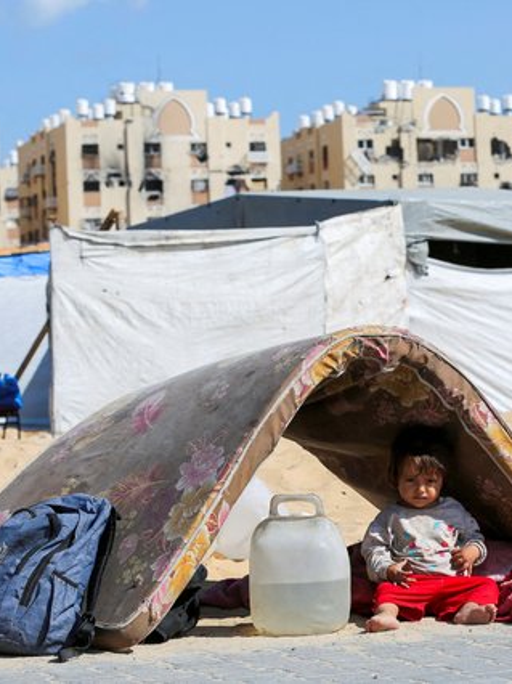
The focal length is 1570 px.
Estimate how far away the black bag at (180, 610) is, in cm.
554.1
